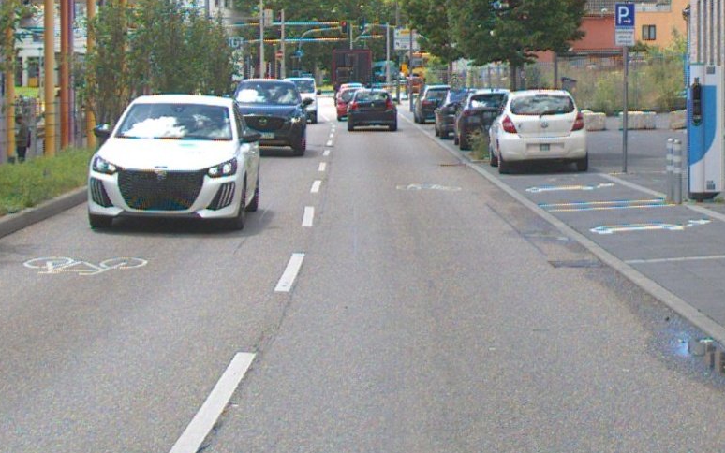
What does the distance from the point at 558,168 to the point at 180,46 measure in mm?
15161

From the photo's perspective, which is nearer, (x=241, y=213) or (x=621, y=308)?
(x=621, y=308)

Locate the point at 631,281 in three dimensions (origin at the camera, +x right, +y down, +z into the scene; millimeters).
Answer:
(2280, 451, 12737)

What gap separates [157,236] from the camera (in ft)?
54.2

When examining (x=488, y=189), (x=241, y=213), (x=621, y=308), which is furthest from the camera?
(x=488, y=189)

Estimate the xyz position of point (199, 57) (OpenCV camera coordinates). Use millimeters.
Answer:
(-4717, -4722, 44625)

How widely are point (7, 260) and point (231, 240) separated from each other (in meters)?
2.94

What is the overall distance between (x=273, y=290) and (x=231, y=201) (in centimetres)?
504

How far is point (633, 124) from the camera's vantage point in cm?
4591

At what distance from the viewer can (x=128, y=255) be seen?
49.0 feet

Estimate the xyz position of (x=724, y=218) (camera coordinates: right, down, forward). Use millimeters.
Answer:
(4286, -75, 17715)

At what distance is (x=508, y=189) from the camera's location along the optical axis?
2439 centimetres

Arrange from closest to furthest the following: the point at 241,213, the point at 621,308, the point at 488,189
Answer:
the point at 621,308 → the point at 241,213 → the point at 488,189

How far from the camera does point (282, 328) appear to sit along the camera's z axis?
1046 cm

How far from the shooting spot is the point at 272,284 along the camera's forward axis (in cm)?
1278

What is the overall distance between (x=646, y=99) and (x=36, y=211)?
132 feet

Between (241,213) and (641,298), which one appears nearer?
(641,298)

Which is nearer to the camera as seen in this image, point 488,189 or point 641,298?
point 641,298

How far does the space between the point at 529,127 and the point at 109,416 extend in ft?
68.8

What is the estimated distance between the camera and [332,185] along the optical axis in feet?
82.9

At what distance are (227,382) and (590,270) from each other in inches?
233

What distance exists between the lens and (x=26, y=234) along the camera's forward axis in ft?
54.3

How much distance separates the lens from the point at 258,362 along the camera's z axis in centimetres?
910
